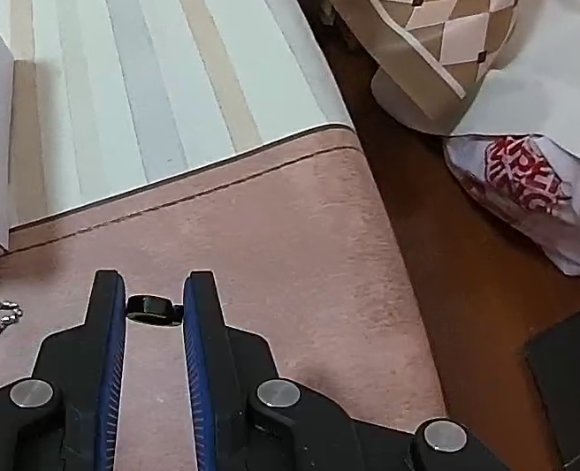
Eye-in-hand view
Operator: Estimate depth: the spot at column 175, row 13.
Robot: About 25.7 centimeters
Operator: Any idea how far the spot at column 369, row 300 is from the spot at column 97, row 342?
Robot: About 11.8 centimeters
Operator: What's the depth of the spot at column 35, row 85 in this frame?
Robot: About 24.5 centimeters
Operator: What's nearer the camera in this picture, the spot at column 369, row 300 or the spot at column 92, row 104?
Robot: The spot at column 369, row 300
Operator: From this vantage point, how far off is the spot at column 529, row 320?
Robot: About 61.4 centimeters
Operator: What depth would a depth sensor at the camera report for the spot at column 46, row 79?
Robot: About 24.6 centimeters
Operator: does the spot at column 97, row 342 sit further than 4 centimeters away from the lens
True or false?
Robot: True
